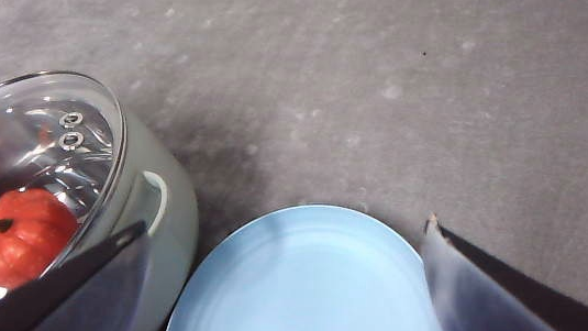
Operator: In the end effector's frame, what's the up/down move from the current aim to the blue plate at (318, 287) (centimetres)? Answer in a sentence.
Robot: On the wrist cam picture, the blue plate is away from where the fingers aim, vertically, by 16.6 cm down.
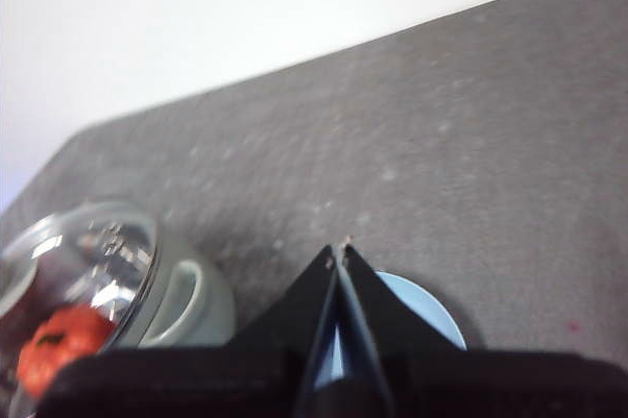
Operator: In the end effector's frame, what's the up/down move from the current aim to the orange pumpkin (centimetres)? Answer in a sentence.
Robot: On the wrist cam picture, the orange pumpkin is away from where the fingers aim, vertically, by 19.0 cm down.
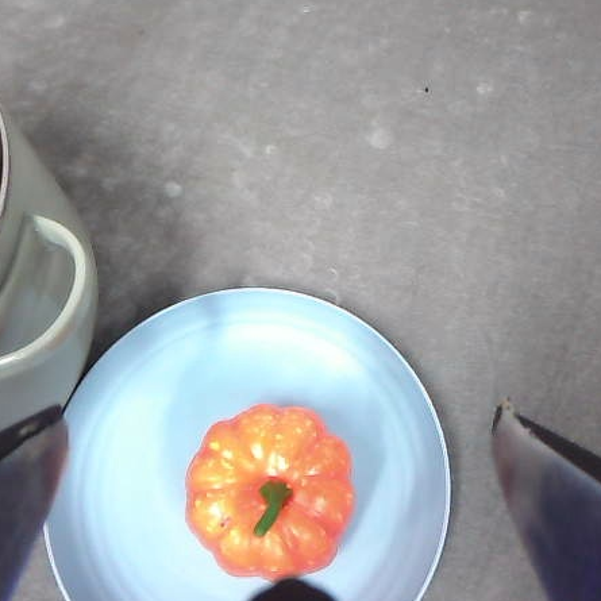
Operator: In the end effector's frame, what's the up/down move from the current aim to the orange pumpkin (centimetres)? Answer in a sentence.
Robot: On the wrist cam picture, the orange pumpkin is away from where the fingers aim, vertically, by 9.5 cm down.
